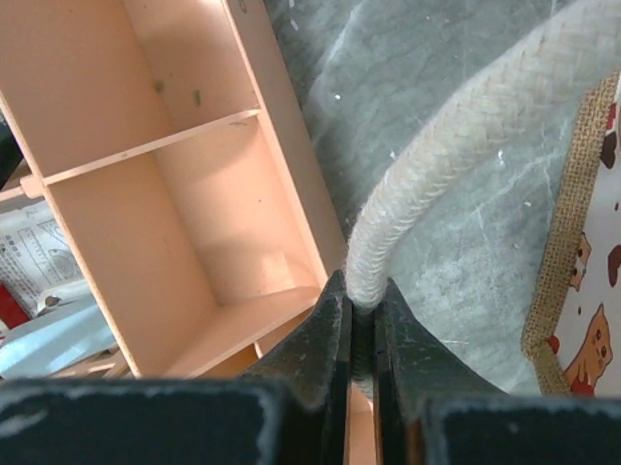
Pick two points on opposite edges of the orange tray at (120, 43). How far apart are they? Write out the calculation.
Real size ≈ 10.3 cm
Edges: (25, 158), (284, 66)
Size in the image = √((284 - 25)² + (158 - 66)²) = 275 px
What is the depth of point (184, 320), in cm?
21.4
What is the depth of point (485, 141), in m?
0.081
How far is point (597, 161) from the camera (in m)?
0.217
